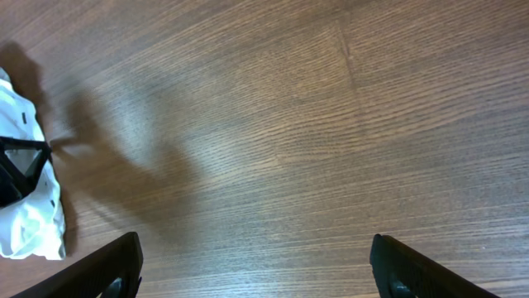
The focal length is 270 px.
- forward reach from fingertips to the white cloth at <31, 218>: 16.3 centimetres
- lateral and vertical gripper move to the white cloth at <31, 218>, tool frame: left by 25.7 centimetres / down by 12.2 centimetres
